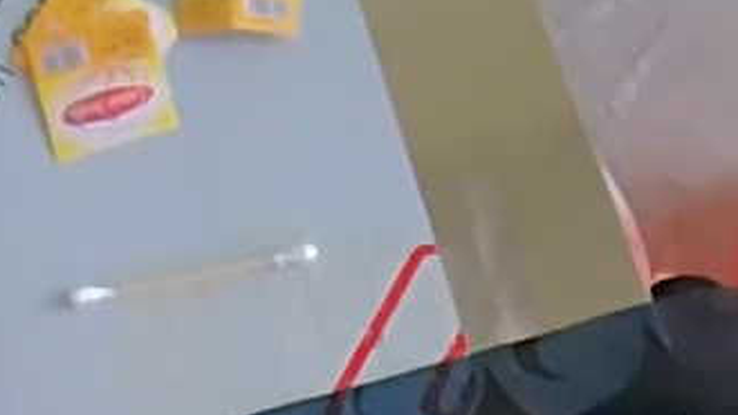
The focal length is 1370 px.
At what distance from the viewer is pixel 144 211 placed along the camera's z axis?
0.416 m

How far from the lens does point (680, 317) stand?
409 mm

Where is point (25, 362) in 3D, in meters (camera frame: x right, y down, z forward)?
(-0.101, 0.045, 0.402)

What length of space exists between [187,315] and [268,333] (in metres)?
0.024

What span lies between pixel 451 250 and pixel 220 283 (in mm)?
70

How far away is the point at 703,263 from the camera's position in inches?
35.35

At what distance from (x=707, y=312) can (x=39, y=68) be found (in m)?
0.219

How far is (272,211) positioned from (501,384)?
85mm

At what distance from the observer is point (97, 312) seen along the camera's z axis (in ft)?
1.327

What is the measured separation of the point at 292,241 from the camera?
16.20 inches

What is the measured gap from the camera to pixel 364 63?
0.434m

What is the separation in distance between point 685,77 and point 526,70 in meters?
0.531

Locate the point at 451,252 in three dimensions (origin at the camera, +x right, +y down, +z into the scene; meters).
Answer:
(0.025, 0.013, 0.415)

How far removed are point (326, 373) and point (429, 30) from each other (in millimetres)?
121

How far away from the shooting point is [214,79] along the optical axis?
429mm

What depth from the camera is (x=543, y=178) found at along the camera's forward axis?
1.421ft

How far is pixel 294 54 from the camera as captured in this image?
1.419ft

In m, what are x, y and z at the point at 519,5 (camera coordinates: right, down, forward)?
(0.050, -0.067, 0.452)
